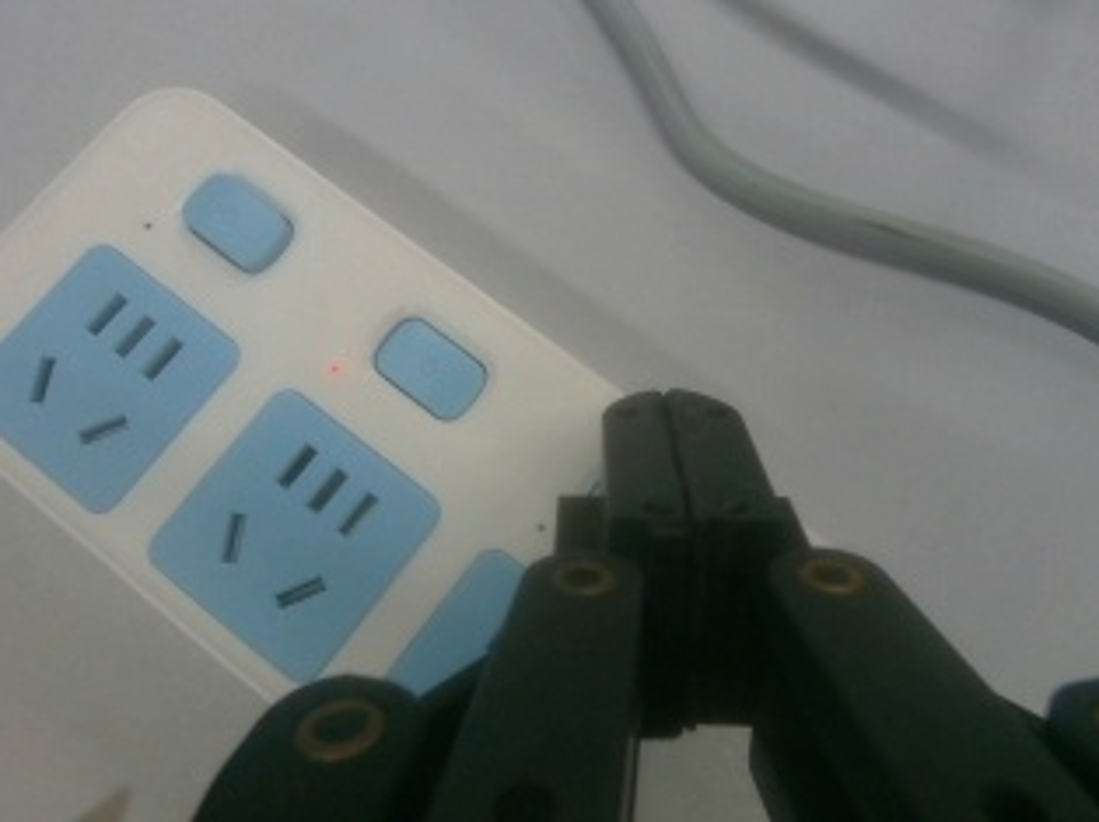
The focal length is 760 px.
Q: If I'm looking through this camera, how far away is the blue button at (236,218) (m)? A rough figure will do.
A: Approximately 0.13 m.
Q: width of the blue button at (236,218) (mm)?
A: Approximately 12 mm.
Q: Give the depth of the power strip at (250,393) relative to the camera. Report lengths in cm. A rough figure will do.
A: Approximately 12 cm.
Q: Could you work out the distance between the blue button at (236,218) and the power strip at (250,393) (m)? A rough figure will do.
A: Approximately 0.03 m.
